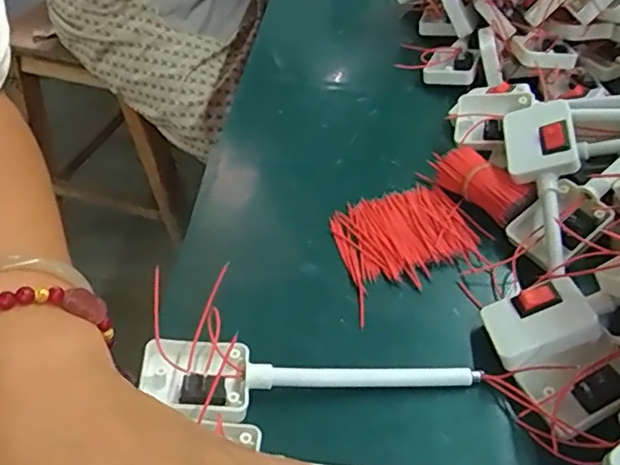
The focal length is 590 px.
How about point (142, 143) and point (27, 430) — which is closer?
point (27, 430)

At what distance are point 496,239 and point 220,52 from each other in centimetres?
61.1

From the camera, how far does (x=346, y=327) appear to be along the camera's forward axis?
30.1 centimetres

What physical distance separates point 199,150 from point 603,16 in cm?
56.6

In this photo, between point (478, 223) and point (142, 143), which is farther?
point (142, 143)

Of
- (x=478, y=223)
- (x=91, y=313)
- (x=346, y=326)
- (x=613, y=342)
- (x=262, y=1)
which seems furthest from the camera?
(x=262, y=1)

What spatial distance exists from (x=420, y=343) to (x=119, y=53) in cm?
68.9

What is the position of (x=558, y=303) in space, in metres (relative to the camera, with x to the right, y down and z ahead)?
(0.117, 0.033, 0.278)

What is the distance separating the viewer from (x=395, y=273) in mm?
324

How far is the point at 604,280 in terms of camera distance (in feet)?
0.882

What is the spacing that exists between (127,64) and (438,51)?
0.509 metres

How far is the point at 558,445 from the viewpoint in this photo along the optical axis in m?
0.255

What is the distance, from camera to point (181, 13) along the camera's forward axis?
83.5 centimetres

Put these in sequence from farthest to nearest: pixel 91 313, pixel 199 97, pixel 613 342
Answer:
pixel 199 97
pixel 613 342
pixel 91 313

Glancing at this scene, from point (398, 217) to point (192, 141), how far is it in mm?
542

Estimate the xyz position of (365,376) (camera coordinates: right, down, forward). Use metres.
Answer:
(0.025, 0.066, 0.273)

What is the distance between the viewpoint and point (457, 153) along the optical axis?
364 mm

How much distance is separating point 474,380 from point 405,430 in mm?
41

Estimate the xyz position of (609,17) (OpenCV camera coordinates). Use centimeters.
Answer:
(21.1, -15.1, 41.7)

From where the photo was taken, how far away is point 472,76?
446 millimetres

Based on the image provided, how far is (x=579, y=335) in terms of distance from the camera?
0.265 meters

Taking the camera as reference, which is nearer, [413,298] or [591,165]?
[413,298]

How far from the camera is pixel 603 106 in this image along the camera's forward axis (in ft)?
1.158
